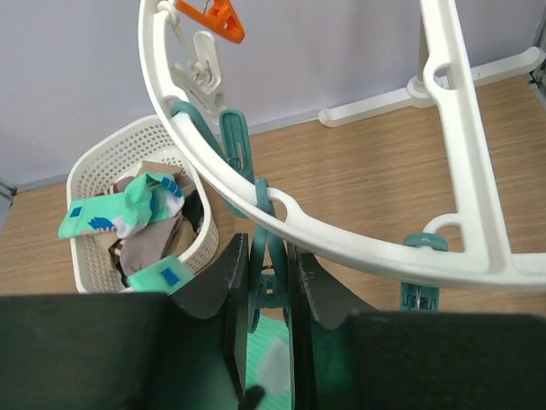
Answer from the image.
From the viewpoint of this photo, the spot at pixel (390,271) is 4.1 inches away.
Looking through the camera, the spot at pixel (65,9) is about 20.6 inches away.
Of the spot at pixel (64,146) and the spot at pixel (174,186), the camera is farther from the spot at pixel (64,146).
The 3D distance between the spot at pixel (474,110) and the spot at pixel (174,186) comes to 19.6 inches.
